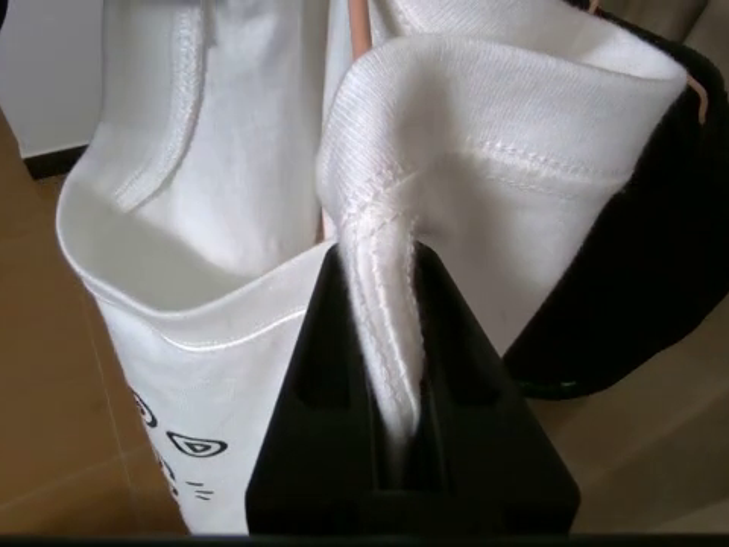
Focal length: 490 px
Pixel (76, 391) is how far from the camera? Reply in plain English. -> About 114.7 centimetres.
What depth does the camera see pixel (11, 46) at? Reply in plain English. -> Pixel (11, 46) sits about 122.3 centimetres away.
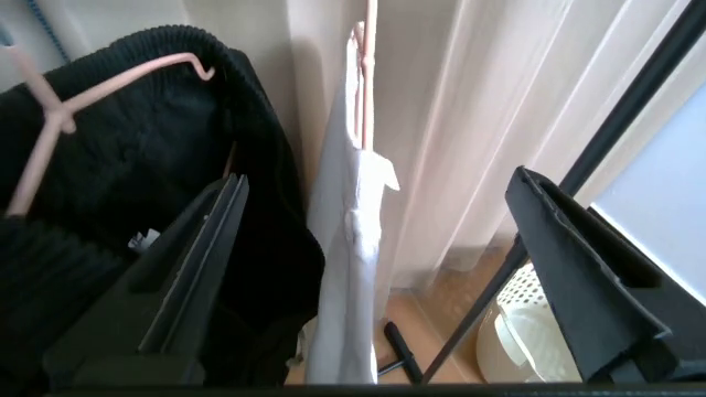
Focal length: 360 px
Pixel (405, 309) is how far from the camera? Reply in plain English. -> About 118.1 centimetres.
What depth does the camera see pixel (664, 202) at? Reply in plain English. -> Pixel (664, 202) sits about 105.6 centimetres away.
